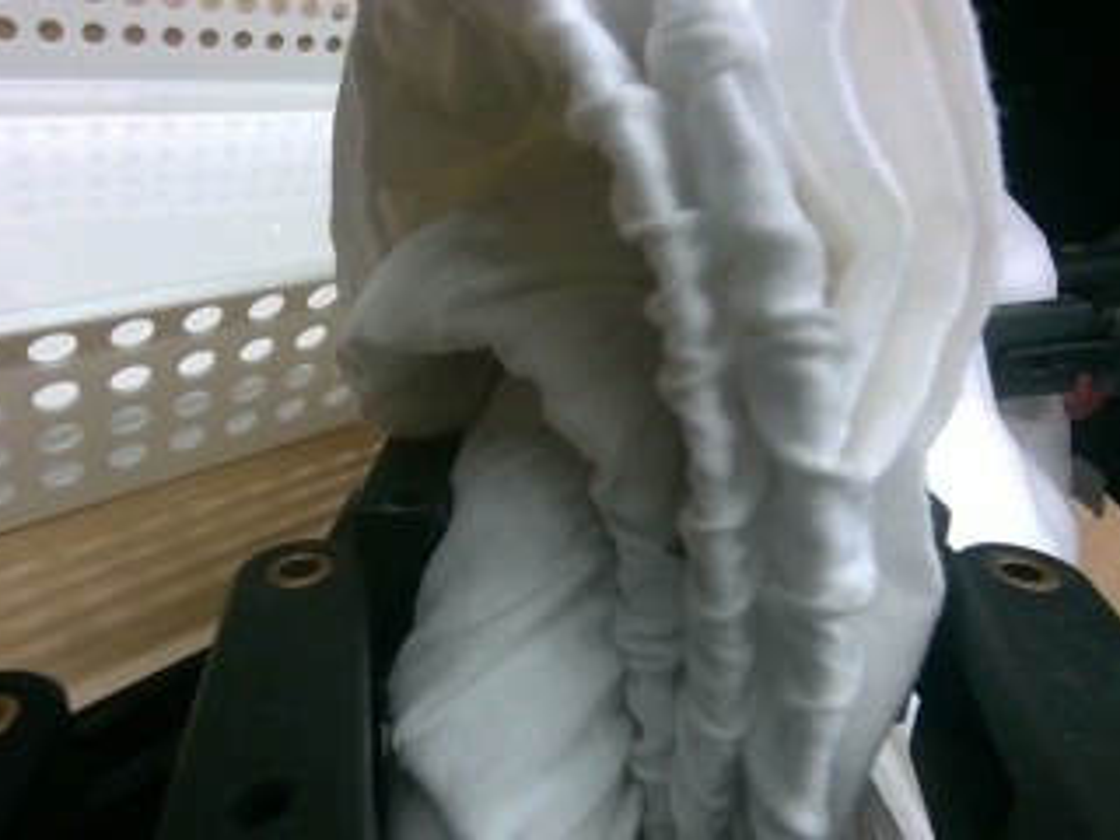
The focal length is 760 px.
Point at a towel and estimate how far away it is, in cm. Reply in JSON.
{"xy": [673, 204], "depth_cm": 5.6}
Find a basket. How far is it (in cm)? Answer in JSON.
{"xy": [68, 257], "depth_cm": 24.8}
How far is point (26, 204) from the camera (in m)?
0.254
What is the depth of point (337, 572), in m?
0.072
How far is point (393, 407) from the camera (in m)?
0.090
